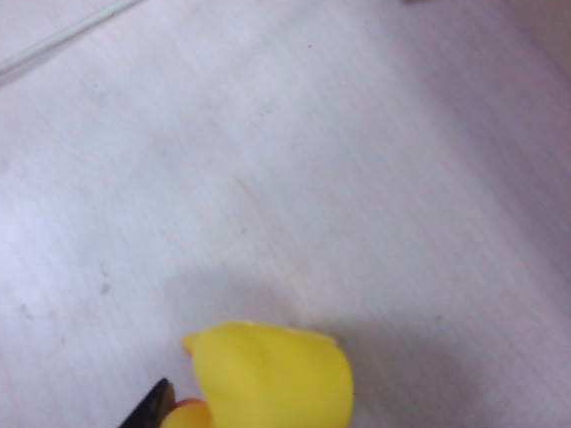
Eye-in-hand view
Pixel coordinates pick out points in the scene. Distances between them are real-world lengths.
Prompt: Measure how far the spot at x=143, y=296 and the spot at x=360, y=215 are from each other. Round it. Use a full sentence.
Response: The distance of the spot at x=143, y=296 from the spot at x=360, y=215 is about 6 cm.

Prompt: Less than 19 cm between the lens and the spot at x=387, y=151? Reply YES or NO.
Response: YES.

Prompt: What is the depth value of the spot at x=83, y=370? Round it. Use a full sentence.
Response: In camera coordinates, the spot at x=83, y=370 has a depth of 12 cm.

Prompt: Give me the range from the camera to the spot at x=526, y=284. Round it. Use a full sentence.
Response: From the viewpoint of this photo, the spot at x=526, y=284 is 11 cm away.

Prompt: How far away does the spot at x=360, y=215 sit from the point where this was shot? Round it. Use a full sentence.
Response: Seen from the camera, the spot at x=360, y=215 lies at a depth of 11 cm.

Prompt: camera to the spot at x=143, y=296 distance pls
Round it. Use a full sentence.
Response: The camera is separated from the spot at x=143, y=296 by 12 cm.

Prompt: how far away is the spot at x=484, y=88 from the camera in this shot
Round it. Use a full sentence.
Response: From the viewpoint of this photo, the spot at x=484, y=88 is 11 cm away.

